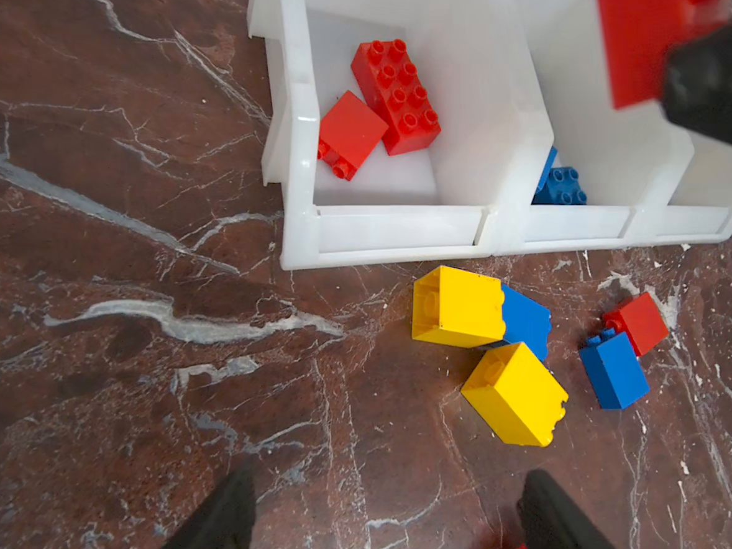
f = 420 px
Query: State whether the blue block at x=611, y=362 appears to the right or left of the fingertips in the image.
1: left
2: right
Result: 2
Query: If the red lego at x=383, y=69 stays put, which way does the blue block at x=611, y=362 go to reach it, right or left?
1: left
2: right
Result: 1
Query: In which horizontal direction in the image should the gripper be moved to line up with the yellow brick at x=511, y=390?
1: left
2: right
Result: 2
Query: What direction should the gripper shift laterally to get closer to the blue lego at x=561, y=191?
1: right
2: left
Result: 1
Query: Which way, up or down in the image, would the blue block at x=611, y=362 have to slide to end up at the red lego at x=383, y=69?
1: up
2: down
Result: 1
Query: The direction from the blue lego at x=561, y=191 to the blue block at x=611, y=362 in the image: down or up?
1: down
2: up
Result: 1
Query: In the direction the gripper is pointing, would moving 10 inches take the fingertips beyond the red lego at x=383, y=69?
1: No
2: Yes
Result: 2
Query: moving the gripper 20 inches forward: do the fingertips end up short of the blue lego at x=561, y=191?
1: No
2: Yes
Result: 1
